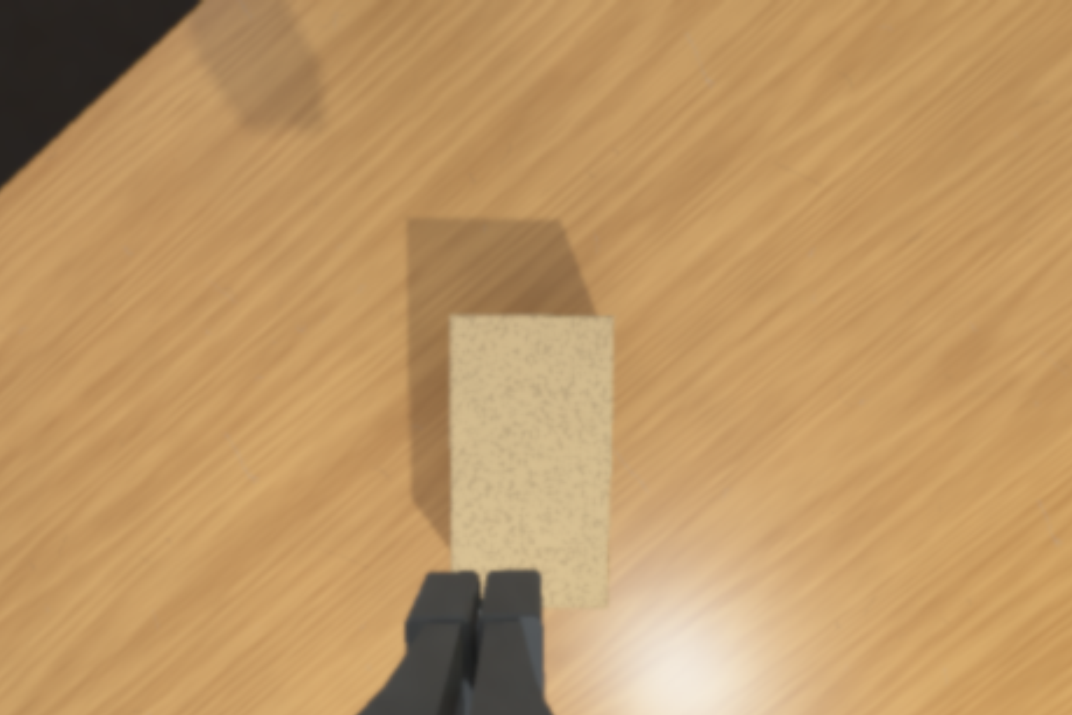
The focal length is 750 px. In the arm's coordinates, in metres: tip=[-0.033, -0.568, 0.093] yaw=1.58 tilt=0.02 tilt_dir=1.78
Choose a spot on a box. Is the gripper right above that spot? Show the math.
Box: pixel (533, 449)
Going straight down, the gripper lands at: (499, 493)
Error right in the picture ≈ 0.012 m
Error up in the picture ≈ 0.015 m
Picture right, in the arm's axes = (cos(yaw), sin(yaw)) = (cos(1.58), sin(1.58)) = (-0.009, 1.000)
Picture up, in the arm's axes = (-sin(yaw), cos(yaw)) = (-1.000, -0.009)
Move = error right · picture right + error up · picture up = 0.012 · (-0.009, 1.000) + 0.015 · (-1.000, -0.009) = (-0.015, 0.012) m
New position = tip + move = (-0.033, -0.568) + (-0.015, 0.012) = (-0.048, -0.556) m
Distance to move = √((-0.015)² + 0.012²) = 0.019 m
Lined up (within 0.02 m)? 0.019 < 0.02, so yes
